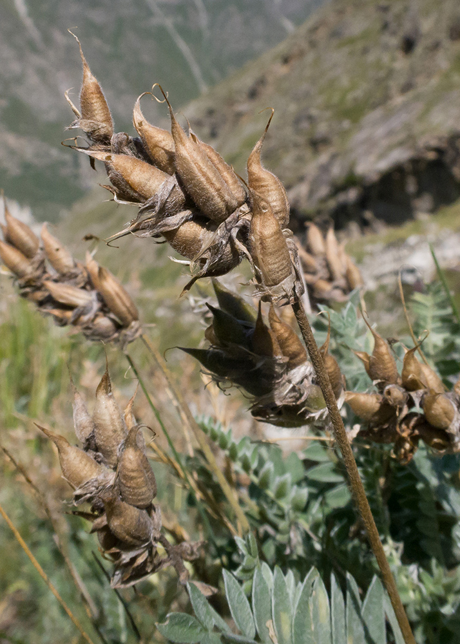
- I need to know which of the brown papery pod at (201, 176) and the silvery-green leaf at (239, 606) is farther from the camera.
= silvery-green leaf
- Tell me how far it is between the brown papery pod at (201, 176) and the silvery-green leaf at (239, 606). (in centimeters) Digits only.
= 8
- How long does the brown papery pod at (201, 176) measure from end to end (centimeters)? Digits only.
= 2
